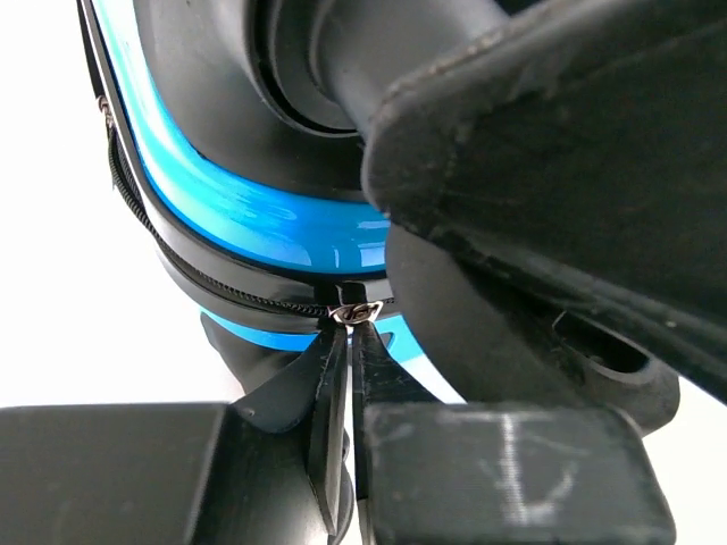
depth to pixel column 517, row 370 (cm):
6.5
farther target (pixel column 176, row 349, pixel column 516, row 432):
pixel column 176, row 349
sensor-to-pixel column 215, row 250 distance (cm):
12.9
pixel column 516, row 432 ↔ pixel column 215, row 250 distance (cm):
11.3
distance from camera to pixel column 541, row 390 (cm):
6.4
lens-to-pixel column 299, row 262 distance (cm):
12.4
spatial distance pixel column 517, row 370 to pixel column 299, row 262 (cm):
7.4
pixel column 101, row 244 camera distance (cm):
26.7
